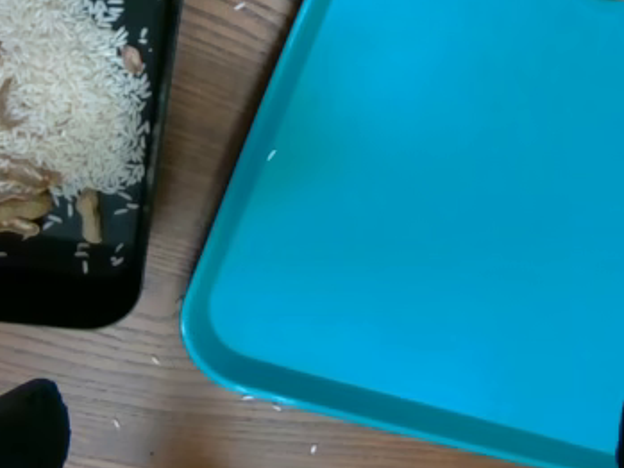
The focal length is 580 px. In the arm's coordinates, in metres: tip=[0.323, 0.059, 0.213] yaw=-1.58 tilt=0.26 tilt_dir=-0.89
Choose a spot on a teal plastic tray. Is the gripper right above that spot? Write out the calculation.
Teal plastic tray: pixel (567, 195)
Going straight down, the gripper lands at: (259, 154)
Offset right in the image ≈ 0.178 m
Offset up in the image ≈ -0.030 m
Image right, in the arm's axes = (cos(yaw), sin(yaw)) = (cos(-1.58), sin(-1.58)) = (-0.009, -1.000)
Image up, in the arm's axes = (-sin(yaw), cos(yaw)) = (1.000, -0.009)
Move = offset right × image right + offset up × image up = 0.178 × (-0.009, -1.000) + (-0.030) × (1.000, -0.009) = (-0.032, -0.178) m
New position = tip + move = (0.323, 0.059) + (-0.032, -0.178) = (0.291, -0.119) m
Distance to move = √((-0.032)² + (-0.178)²) = 0.181 m
Lined up (within 0.02 m)? 0.181 ≥ 0.02, so no
